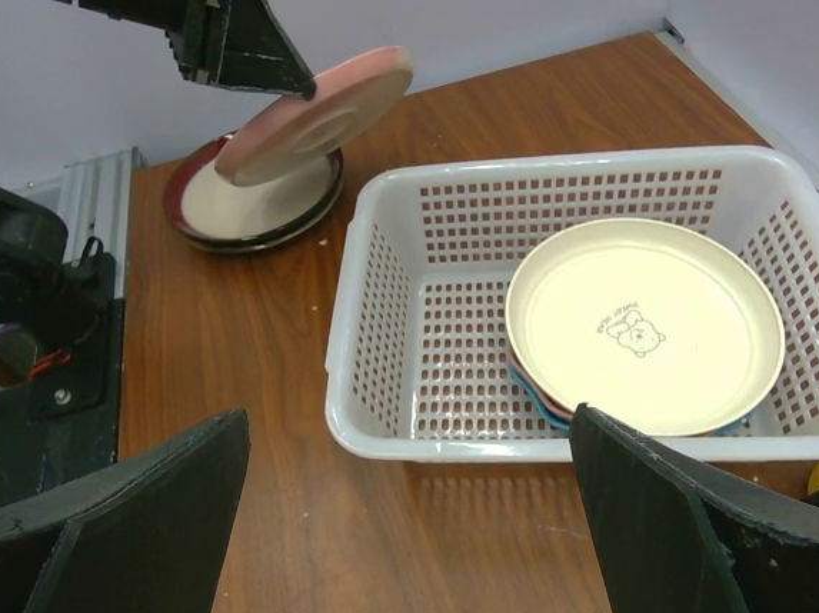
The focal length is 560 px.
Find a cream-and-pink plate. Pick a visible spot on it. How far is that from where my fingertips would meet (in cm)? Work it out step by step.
Where the fingertips would meet: pixel (407, 419), depth ≈ 14.9 cm
Cream-and-pink plate: pixel (638, 320), depth ≈ 43.8 cm
Ahead = object depth - fingertip depth = 43.8 - 14.9 = 28.9 cm
Right of the fingertips ≈ 17.7 cm
Down from the fingertips ≈ -4.2 cm
Straight-line distance = sqrt(ahead^2 + right^2 + down^2) = sqrt(28.9^2 + 17.7^2 + (-4.2)^2) = 34.1 cm
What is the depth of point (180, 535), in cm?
10.6
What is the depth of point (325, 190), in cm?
60.1
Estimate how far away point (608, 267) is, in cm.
46.5
